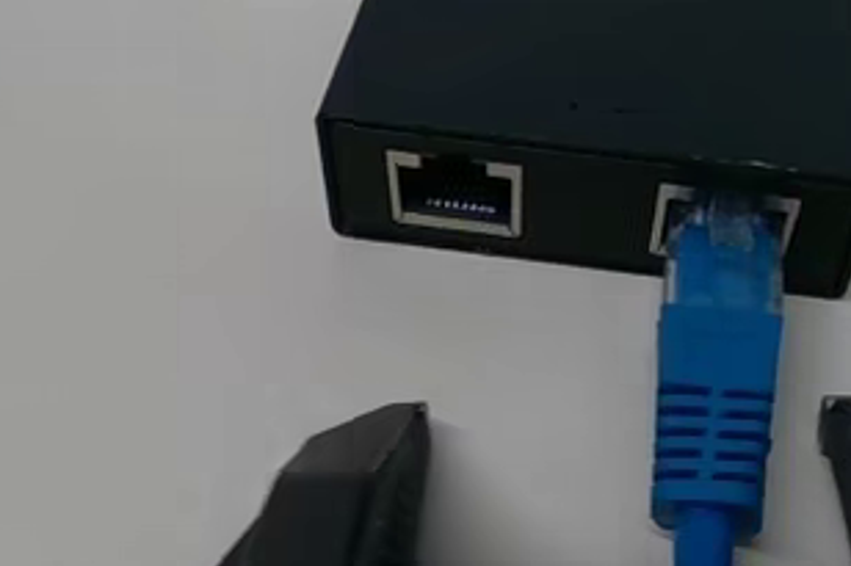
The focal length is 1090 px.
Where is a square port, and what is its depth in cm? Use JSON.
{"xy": [460, 194], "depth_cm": 11.5}
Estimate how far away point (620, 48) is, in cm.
11.5
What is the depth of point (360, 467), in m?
0.082
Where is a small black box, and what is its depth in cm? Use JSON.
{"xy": [576, 56], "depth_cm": 11.4}
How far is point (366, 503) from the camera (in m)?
0.075
